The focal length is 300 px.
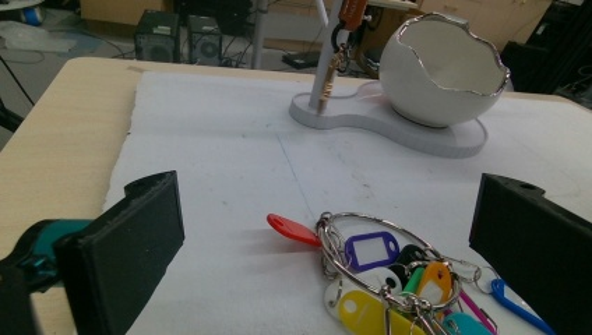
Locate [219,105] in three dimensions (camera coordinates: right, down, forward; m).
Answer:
(-0.082, -0.067, 0.327)

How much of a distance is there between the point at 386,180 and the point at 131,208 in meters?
0.243

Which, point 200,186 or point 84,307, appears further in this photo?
point 200,186

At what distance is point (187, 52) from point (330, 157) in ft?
5.004

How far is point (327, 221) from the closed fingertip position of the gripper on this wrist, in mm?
96

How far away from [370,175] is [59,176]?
0.257 meters

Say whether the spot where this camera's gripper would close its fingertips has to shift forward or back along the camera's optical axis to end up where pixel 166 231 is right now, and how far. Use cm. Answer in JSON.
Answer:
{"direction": "back", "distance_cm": 3.4}

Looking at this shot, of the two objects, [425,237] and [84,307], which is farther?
[425,237]

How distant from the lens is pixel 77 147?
10.35 inches

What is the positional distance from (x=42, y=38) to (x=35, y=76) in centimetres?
54.8

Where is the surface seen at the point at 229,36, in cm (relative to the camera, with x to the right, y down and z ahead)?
(-47.5, -93.2, 215.7)

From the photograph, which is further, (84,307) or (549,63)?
(549,63)

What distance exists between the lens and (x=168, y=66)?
424 millimetres

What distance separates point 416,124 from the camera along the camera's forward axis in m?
0.351

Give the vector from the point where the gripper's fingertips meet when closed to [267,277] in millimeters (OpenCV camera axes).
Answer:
(-27, 57, 66)

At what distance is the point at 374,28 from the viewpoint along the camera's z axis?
8.027 ft

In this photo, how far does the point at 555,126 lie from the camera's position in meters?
0.487

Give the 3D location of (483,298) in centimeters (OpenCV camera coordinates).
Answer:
(12.2, 8.5, 19.6)

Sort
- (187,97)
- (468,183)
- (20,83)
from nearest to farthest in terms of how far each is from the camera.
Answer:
(468,183)
(187,97)
(20,83)

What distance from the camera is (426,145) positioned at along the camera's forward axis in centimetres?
32.8

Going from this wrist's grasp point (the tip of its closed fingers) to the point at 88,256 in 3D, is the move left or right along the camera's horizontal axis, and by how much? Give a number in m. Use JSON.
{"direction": "left", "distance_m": 0.045}

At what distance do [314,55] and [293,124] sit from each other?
235.8cm

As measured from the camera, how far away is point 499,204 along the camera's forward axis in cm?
8.2

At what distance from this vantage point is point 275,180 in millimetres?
248

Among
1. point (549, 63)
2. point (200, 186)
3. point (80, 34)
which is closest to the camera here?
point (200, 186)

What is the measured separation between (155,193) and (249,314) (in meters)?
0.111

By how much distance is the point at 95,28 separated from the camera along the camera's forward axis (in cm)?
214.7
